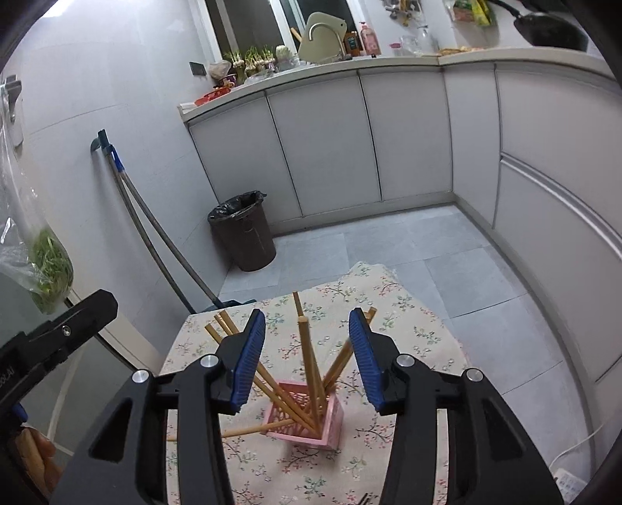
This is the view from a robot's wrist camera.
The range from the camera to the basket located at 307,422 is 24.5 cm.
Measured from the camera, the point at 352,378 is 33.1 cm away.
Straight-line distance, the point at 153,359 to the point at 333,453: 45.2 cm.
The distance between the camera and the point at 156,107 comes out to 68.1 cm.
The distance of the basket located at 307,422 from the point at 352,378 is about 11.1 cm.
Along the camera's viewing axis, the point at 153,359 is 44.7 cm out.
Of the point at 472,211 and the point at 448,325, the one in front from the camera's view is the point at 448,325.
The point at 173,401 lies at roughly 6.1 cm from the camera.
